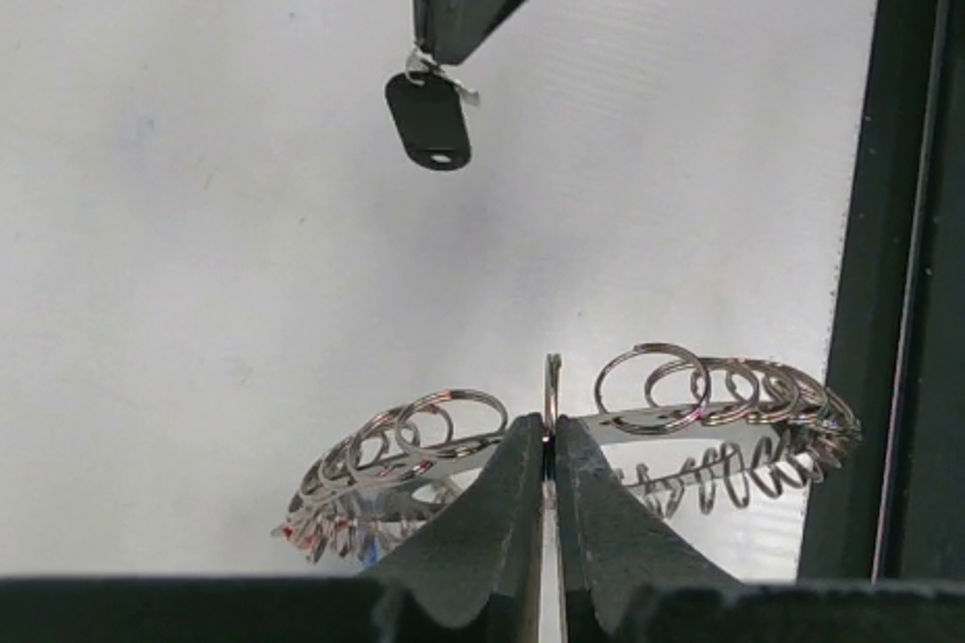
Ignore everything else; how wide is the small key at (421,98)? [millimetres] Best guess: 20 millimetres.
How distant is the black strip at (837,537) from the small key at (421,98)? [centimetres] 22.5 centimetres
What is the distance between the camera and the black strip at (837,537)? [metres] 0.319 metres.
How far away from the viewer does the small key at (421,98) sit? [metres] 0.240 metres from the camera.
